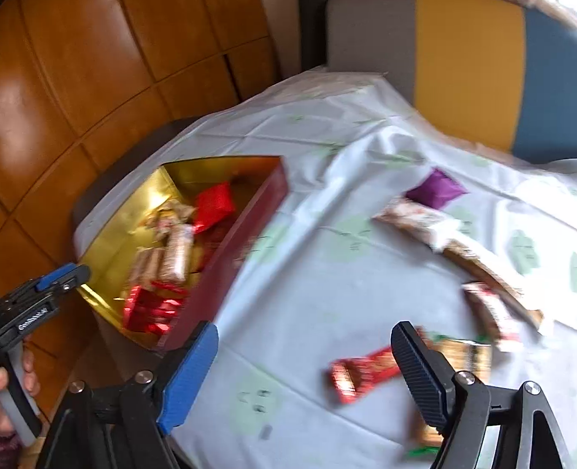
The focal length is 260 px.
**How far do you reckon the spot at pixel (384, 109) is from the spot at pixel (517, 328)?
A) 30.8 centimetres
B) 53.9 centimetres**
B)

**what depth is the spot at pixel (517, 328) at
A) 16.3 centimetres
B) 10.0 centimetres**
A)

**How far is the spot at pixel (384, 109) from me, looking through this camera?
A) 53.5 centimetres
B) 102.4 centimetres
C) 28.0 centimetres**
A)

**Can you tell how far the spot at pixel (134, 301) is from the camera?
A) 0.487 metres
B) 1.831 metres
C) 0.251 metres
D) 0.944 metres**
C)

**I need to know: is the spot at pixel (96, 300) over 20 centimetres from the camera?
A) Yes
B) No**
A)

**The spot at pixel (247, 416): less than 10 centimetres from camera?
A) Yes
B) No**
B)

